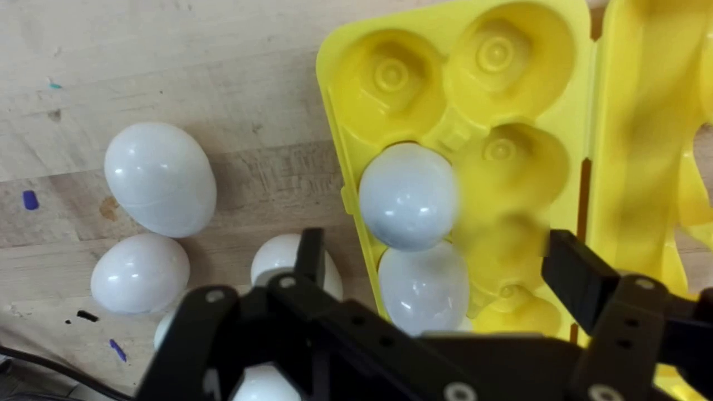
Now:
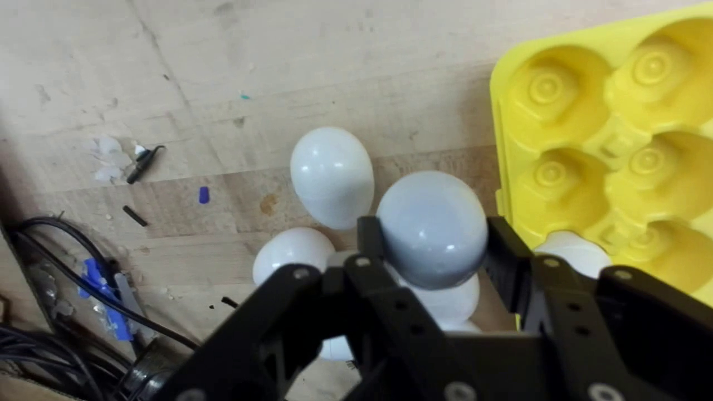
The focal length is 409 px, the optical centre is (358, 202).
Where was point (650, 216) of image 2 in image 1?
[501, 210]
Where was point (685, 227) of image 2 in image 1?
[533, 219]
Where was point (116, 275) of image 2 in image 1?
out of view
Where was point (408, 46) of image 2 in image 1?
[235, 26]
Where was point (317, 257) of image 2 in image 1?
[163, 267]
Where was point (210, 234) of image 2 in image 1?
[48, 244]
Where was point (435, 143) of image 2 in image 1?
[284, 137]
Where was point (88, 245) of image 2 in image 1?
out of view
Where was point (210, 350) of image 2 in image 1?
on the gripper
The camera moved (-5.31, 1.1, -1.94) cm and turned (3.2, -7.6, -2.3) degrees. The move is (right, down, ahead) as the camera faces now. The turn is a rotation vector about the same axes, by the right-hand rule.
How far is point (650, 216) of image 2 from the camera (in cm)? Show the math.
Same point in image 1: (501, 210)
Lens distortion: small
With the camera's turn undone = (501, 210) rotated by (-3.2, 7.6, 2.3) degrees = (565, 241)
Parallax in x = 565 - 650 = -85 px
Pixels from centre = 565 - 358 = 207 px
Depth = (focal length × move right - pixels from centre × move ahead) / parallax = (409 × (-5.31) - 207 × (-1.94)) / (-85) = (-2171.79 - (-401.58)) / (-85) = -1770.21 / (-85) = 20.8 cm
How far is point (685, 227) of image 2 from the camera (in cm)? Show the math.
Same point in image 1: (533, 219)
Lens distortion: small
With the camera's turn undone = (533, 219) rotated by (-3.2, 7.6, 2.3) degrees = (601, 253)
Parallax in x = 601 - 685 = -84 px
Pixels from centre = 601 - 358 = 243 px
Depth = (focal length × move right - pixels from centre × move ahead) / parallax = (409 × (-5.31) - 243 × (-1.94)) / (-84) = (-2171.79 - (-471.42)) / (-84) = -1700.37 / (-84) = 20.2 cm
